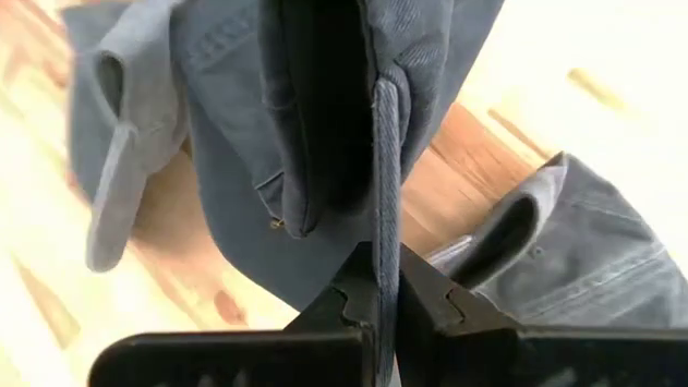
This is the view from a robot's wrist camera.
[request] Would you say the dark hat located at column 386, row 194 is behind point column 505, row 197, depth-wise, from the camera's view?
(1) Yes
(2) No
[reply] (2) No
